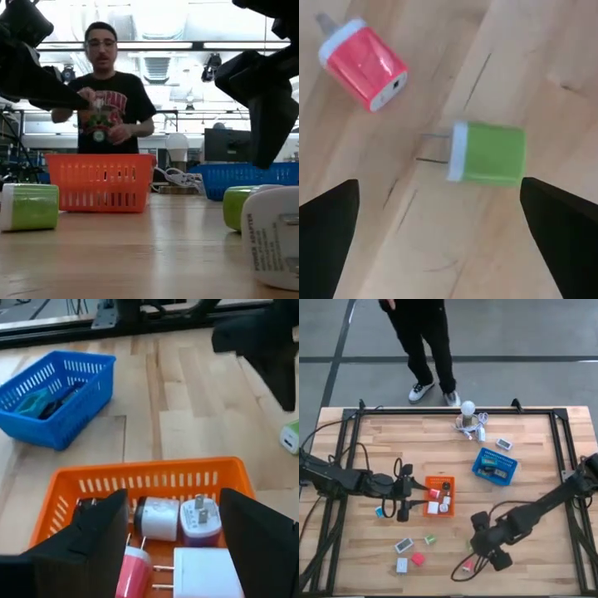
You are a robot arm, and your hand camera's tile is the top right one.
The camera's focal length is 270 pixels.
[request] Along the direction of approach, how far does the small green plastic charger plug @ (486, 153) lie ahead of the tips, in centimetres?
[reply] 2.3 centimetres
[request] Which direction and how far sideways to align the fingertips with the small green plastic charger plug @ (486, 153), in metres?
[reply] right 0.020 metres
